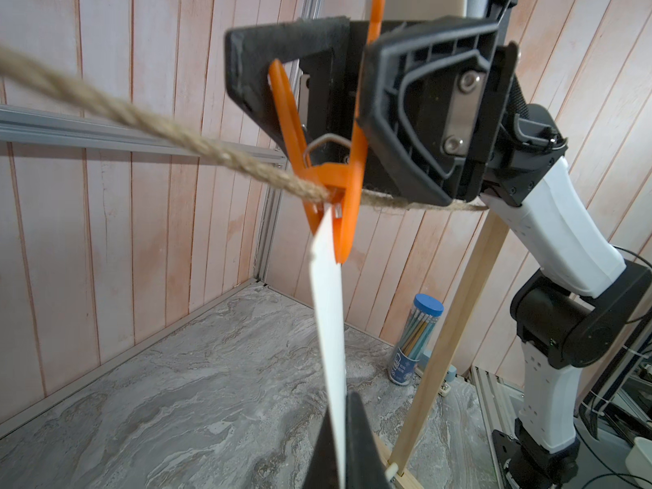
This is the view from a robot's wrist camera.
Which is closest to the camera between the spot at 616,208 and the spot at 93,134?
The spot at 93,134 is nearer the lens.
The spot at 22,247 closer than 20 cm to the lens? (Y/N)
N
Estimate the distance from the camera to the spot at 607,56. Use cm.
Maybe 55.0 cm.
